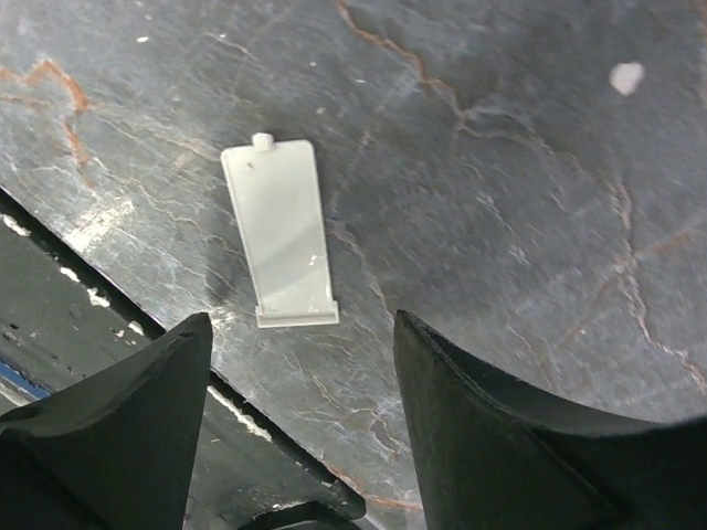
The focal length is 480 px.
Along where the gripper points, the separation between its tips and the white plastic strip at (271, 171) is 1.8 cm.
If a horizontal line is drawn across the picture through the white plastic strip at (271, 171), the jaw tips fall below it.
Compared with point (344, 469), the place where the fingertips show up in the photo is higher.
